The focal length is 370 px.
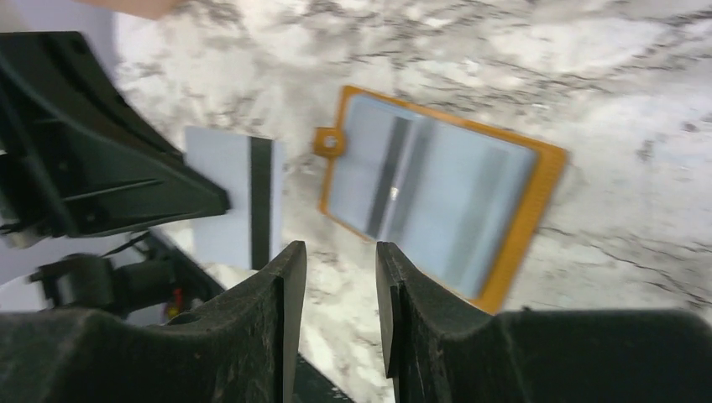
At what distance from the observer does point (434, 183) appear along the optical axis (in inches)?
8.86

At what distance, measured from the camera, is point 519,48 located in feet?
0.637

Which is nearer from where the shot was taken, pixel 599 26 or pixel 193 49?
pixel 599 26

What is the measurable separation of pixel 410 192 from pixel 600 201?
103 millimetres

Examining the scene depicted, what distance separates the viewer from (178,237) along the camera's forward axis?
19.81 inches

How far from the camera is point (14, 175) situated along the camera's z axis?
177mm

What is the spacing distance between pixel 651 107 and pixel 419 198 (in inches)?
4.84

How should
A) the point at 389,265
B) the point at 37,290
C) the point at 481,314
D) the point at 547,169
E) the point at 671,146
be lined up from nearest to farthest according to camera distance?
the point at 481,314, the point at 389,265, the point at 671,146, the point at 547,169, the point at 37,290

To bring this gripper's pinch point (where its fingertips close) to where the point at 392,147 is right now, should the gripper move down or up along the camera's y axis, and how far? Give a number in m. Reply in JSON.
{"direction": "up", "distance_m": 0.056}

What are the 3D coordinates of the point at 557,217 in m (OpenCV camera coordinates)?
(0.105, 0.007, 0.191)

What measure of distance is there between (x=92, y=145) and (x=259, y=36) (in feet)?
0.669

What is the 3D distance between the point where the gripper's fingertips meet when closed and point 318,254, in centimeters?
17.2

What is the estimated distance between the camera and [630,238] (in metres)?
0.172

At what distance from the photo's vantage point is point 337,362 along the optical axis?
0.317 meters

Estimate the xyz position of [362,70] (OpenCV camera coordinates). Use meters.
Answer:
(0.003, -0.097, 0.264)

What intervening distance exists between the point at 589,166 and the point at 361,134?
0.458ft

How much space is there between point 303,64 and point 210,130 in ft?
0.467

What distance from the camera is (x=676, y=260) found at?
16.1 cm

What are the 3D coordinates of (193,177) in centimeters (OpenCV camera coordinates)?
(-8.7, -1.4, 19.1)

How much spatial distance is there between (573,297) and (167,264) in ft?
1.612

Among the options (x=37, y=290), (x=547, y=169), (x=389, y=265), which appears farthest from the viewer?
(x=37, y=290)

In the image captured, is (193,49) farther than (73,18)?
No

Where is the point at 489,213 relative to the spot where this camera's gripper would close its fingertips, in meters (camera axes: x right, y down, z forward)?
(0.083, -0.013, 0.063)

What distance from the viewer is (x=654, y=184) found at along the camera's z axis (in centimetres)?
16.3

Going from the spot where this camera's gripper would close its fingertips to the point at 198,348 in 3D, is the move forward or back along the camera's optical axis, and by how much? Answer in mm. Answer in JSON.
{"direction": "back", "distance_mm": 103}

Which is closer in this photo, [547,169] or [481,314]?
[481,314]

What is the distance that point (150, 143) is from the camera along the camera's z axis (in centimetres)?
19.3
